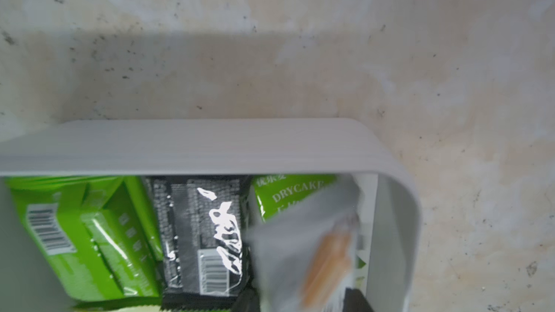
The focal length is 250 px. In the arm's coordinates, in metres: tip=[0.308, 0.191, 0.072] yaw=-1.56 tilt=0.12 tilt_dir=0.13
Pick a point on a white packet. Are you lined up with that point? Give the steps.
White packet: pixel (309, 295)
Spot straight below the gripper: (306, 203)
Offset right in the picture ~ 0.002 m
Offset up in the picture ~ -0.017 m
Picture right, in the arm's axes = (cos(yaw), sin(yaw)) = (cos(-1.56), sin(-1.56)) = (0.011, -1.000)
Picture up, in the arm's axes = (-sin(yaw), cos(yaw)) = (1.000, 0.011)
Move = offset right * picture right + offset up * picture up = 0.002 * (0.011, -1.000) + (-0.017) * (1.000, 0.011) = (-0.017, -0.002) m
New position = tip + move = (0.308, 0.191) + (-0.017, -0.002) = (0.291, 0.189) m
Length of the move = sqrt((-0.017)**2 + (-0.002)**2) = 0.017 m
Lined up (within 0.02 m)? 0.017 < 0.02, so yes
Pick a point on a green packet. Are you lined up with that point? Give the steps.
Green packet: pixel (78, 213)
Spot straight below the gripper: (306, 203)
Offset right in the picture ~ -0.105 m
Offset up in the picture ~ 0.014 m, ignoring height (the point only appears below the landing spot because of the viewpoint)
Picture right, in the arm's axes = (cos(yaw), sin(yaw)) = (cos(-1.56), sin(-1.56)) = (0.011, -1.000)
Picture up, in the arm's axes = (-sin(yaw), cos(yaw)) = (1.000, 0.011)
Move = offset right * picture right + offset up * picture up = -0.105 * (0.011, -1.000) + 0.014 * (1.000, 0.011) = (0.013, 0.105) m
New position = tip + move = (0.308, 0.191) + (0.013, 0.105) = (0.321, 0.296) m
Length of the move = sqrt(0.013**2 + 0.105**2) = 0.106 m
Lined up (within 0.02 m)? 0.106 >= 0.02, so no
